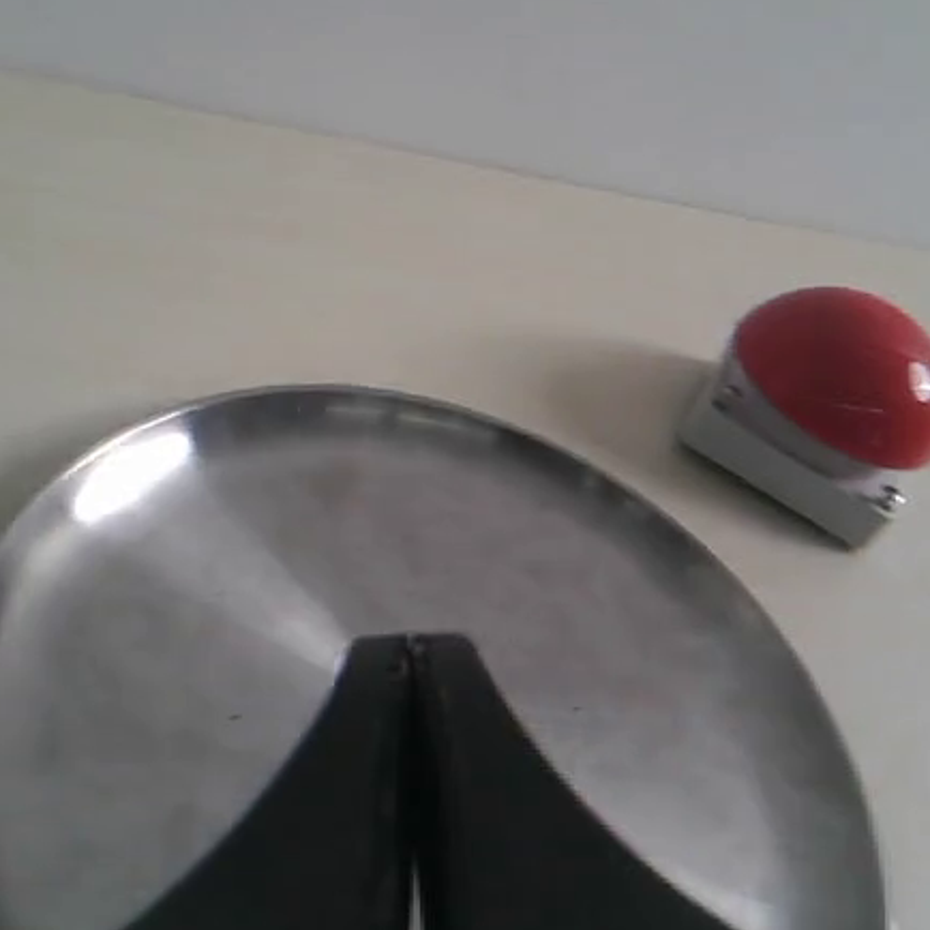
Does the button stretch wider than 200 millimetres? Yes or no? no
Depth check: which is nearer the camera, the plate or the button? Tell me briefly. Going with the plate.
